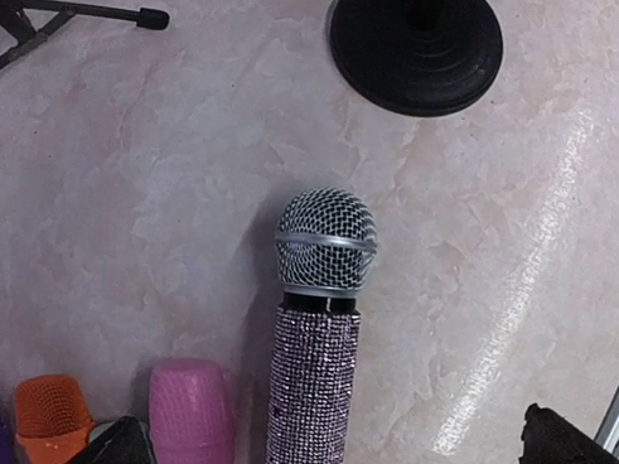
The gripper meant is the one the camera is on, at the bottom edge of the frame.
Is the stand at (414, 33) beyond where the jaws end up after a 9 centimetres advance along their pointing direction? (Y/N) Y.
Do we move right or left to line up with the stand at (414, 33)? Right, no doubt.
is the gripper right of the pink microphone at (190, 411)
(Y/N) Y.
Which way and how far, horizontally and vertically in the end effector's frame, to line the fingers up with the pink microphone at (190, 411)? It's 68 millimetres to the left and 80 millimetres down.
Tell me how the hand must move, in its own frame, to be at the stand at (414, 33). Measured from the fingertips in the gripper's own frame, the stand at (414, 33) lies 51 millimetres to the right, 80 millimetres up and 214 millimetres forward.
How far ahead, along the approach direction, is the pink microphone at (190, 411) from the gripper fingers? 73 millimetres ahead.
